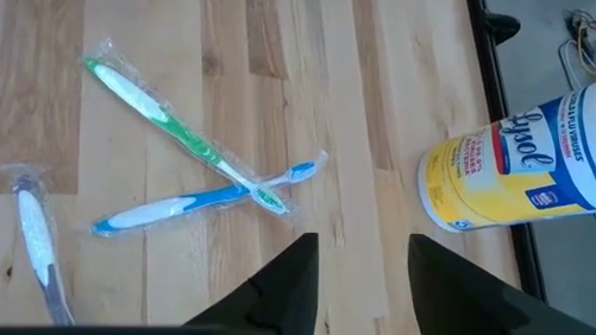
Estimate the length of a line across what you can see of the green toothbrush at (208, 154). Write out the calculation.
Real size ≈ 19.2 cm
Opposite edges: (86, 58), (284, 213)
Size in the image = √((284 - 86)² + (213 - 58)²) = 251 px
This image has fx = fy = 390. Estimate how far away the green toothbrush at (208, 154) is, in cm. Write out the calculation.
Distance from the camera = focal length × real size / size in the image = 390 × 19.2 / 251 = 29.8 cm
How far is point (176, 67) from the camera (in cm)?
31.9
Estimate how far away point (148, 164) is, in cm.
29.0
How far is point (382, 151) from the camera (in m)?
0.421
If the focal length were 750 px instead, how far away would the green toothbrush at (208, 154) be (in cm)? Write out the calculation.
Distance from the camera = focal length × real size / size in the image = 750 × 19.2 / 251 = 57.4 cm
